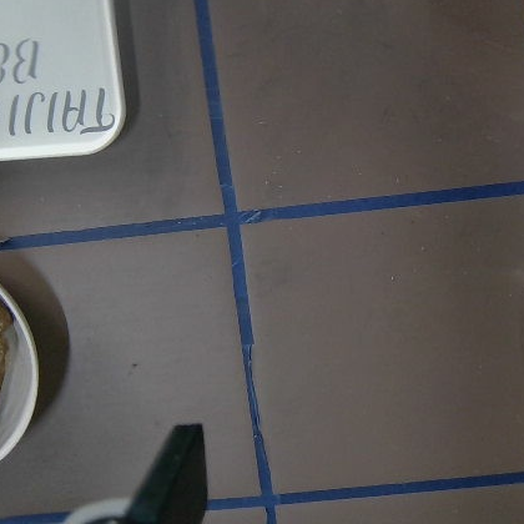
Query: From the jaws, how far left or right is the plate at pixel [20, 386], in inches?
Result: Left by 10.3 inches
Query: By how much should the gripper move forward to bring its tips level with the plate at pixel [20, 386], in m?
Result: 0.287 metres
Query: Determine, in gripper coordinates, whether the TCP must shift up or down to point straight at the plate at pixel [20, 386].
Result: Down
